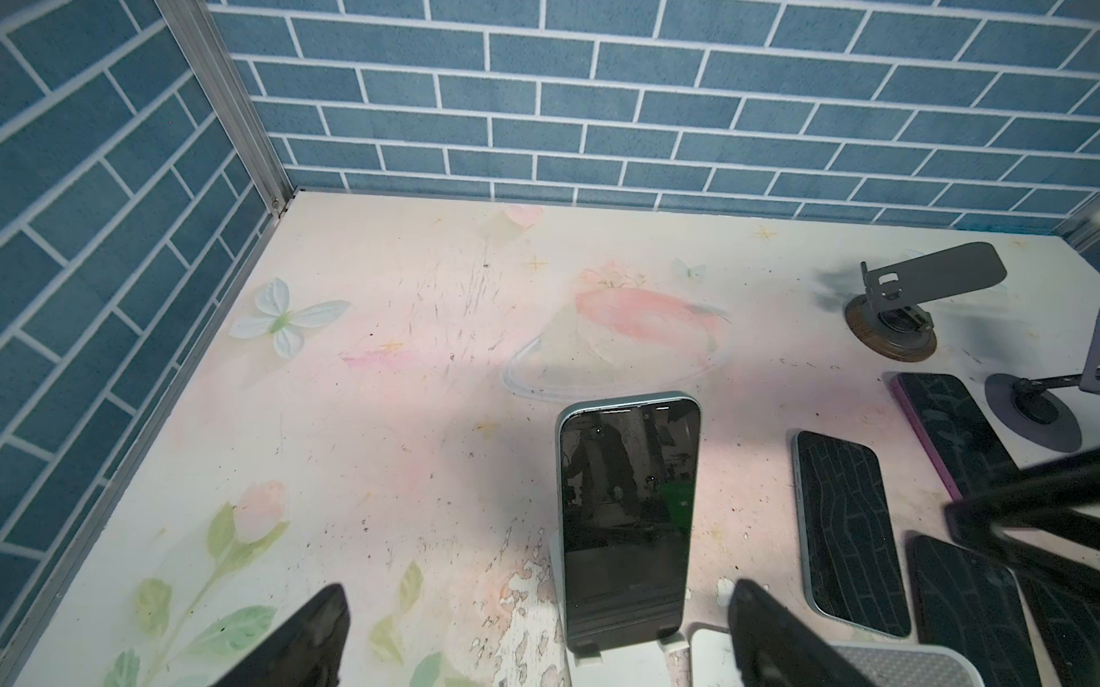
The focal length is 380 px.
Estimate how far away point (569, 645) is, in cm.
22.1
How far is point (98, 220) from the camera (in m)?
0.35
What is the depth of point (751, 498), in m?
0.34
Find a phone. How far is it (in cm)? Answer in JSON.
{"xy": [628, 442], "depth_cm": 18.4}
